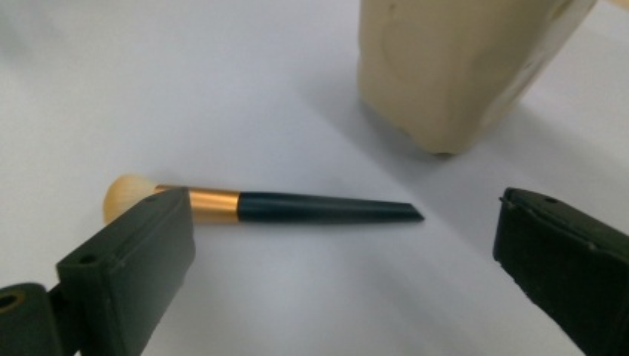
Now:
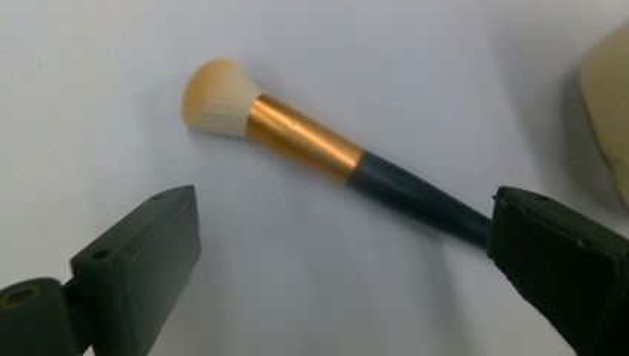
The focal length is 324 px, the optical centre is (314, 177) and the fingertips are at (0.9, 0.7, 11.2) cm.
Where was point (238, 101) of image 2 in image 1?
[141, 194]
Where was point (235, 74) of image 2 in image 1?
[134, 179]
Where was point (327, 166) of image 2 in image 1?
[219, 212]
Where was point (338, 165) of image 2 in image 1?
[225, 207]
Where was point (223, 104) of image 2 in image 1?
[130, 200]
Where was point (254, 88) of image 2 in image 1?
[152, 183]
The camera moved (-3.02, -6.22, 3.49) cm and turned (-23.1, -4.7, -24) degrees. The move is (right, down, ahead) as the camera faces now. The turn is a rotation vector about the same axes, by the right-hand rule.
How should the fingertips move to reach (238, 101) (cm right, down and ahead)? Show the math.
In image 1: (141, 194)
Lens distortion: small
Corrected for the turn = (141, 194) rotated by (23.1, 4.7, 24) degrees = (194, -10)
Shift in y = -10 - 101 = -111 px
Pixels from centre = -10 - 177 = -187 px
Depth = (focal length * move down - pixels from centre * move ahead) / shift = (324 * (-6.22) - (-187) * 3.49) / (-111) = (-2015.28 - (-652.63)) / (-111) = -1362.65 / (-111) = 12.3 cm
Right of the camera = (x - centre x) * depth / focal length = (238 - 314) * 12.3 / 324 = -2.9 cm
Down from the camera = (y - centre y) * depth / focal length = (101 - 177) * 12.3 / 324 = -2.9 cm
Offset = (right, down, depth) - fingertips = (-2.9, -2.9, 12.3) - (0.9, 0.7, 11.2) = (-3.8, -3.6, 1.1) cm
If I closed now, would that point be between the fingertips? no
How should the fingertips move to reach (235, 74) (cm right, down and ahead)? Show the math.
In image 1: (134, 179)
Lens distortion: small
Corrected for the turn = (134, 179) rotated by (23.1, 4.7, 24) degrees = (191, -30)
Shift in y = -30 - 74 = -104 px
Pixels from centre = -30 - 177 = -207 px
Depth = (focal length * move down - pixels from centre * move ahead) / shift = (324 * (-6.22) - (-207) * 3.49) / (-104) = (-2015.28 - (-722.43)) / (-104) = -1292.85 / (-104) = 12.4 cm
Right of the camera = (x - centre x) * depth / focal length = (235 - 314) * 12.4 / 324 = -3.0 cm
Down from the camera = (y - centre y) * depth / focal length = (74 - 177) * 12.4 / 324 = -3.9 cm
Offset = (right, down, depth) - fingertips = (-3.0, -3.9, 12.4) - (0.9, 0.7, 11.2) = (-3.9, -4.6, 1.2) cm
If I closed now, would that point be between the fingertips? no
